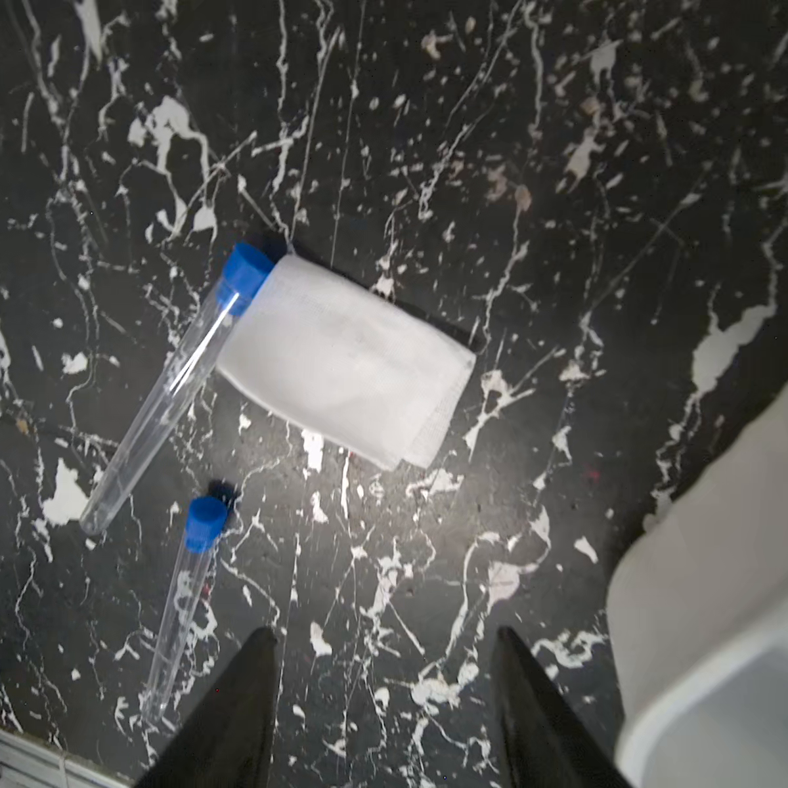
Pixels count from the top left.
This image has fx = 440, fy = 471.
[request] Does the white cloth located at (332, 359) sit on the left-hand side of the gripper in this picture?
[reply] Yes
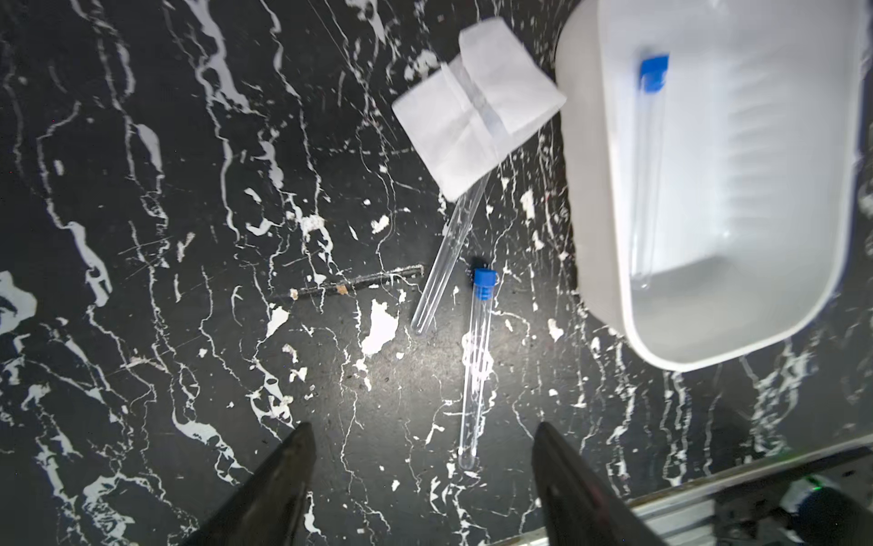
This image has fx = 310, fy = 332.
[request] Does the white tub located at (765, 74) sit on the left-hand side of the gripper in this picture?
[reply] No
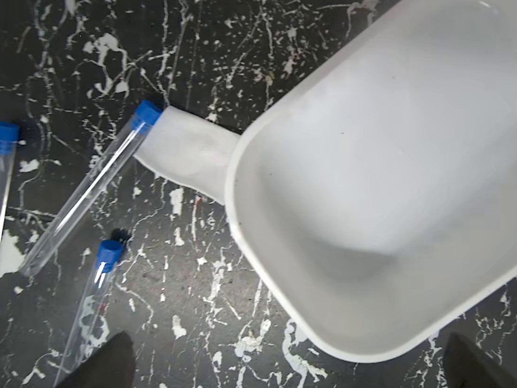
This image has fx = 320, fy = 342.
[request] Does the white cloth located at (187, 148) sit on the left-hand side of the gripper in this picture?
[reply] Yes
